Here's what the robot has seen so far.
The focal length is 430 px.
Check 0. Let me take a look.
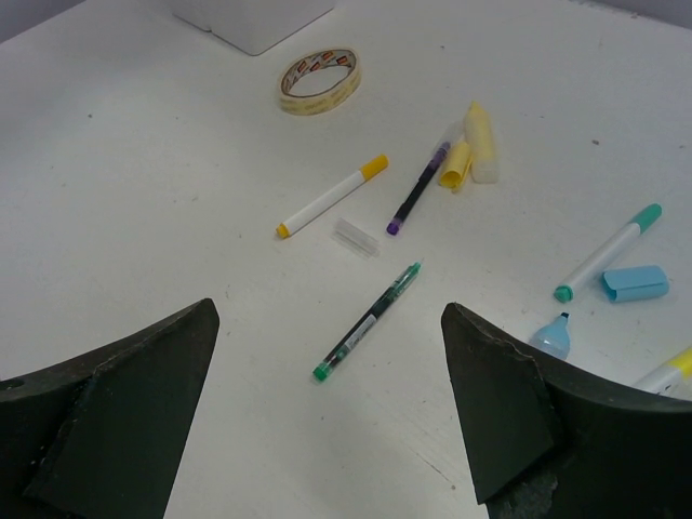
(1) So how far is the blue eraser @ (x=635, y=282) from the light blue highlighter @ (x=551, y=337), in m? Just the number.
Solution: 0.077
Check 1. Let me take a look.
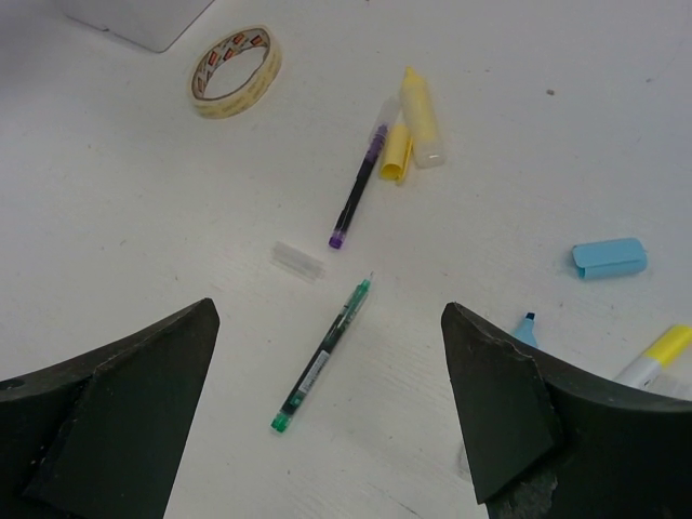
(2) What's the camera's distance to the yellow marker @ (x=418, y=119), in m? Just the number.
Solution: 0.337
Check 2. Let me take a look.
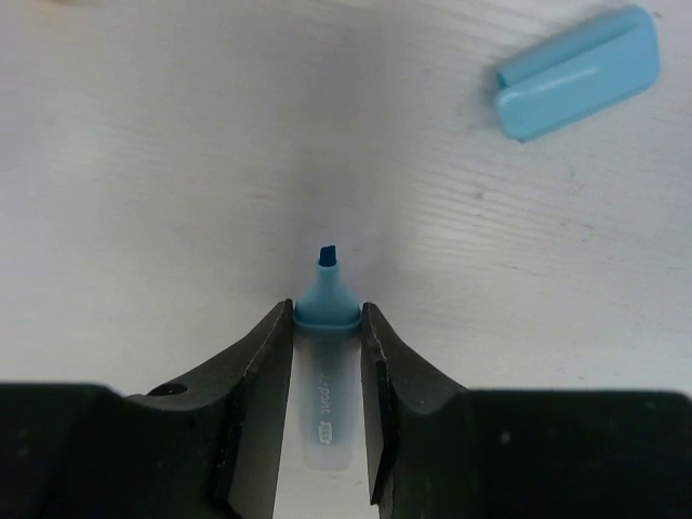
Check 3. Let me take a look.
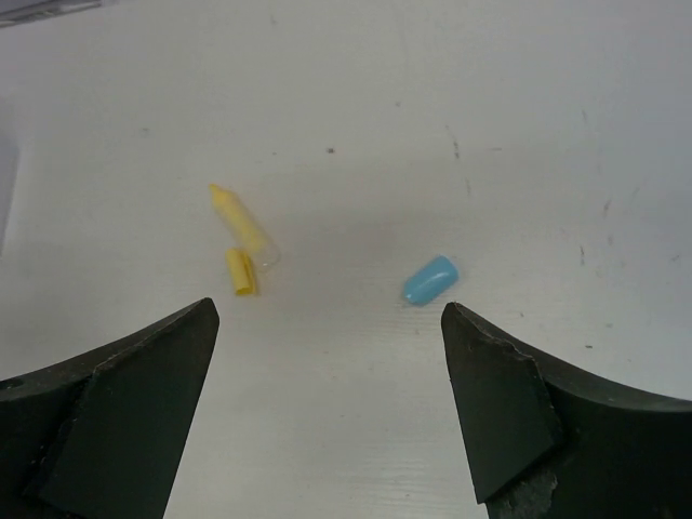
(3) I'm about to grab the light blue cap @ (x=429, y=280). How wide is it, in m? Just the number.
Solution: 0.025
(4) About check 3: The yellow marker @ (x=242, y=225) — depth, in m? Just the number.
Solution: 0.382
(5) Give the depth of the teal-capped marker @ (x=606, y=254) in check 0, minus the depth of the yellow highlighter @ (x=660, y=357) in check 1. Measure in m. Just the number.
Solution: 0.076
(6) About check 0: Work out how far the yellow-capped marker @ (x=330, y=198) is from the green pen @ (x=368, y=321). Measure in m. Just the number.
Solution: 0.122
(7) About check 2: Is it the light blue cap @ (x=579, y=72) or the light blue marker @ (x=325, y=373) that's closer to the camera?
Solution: light blue cap
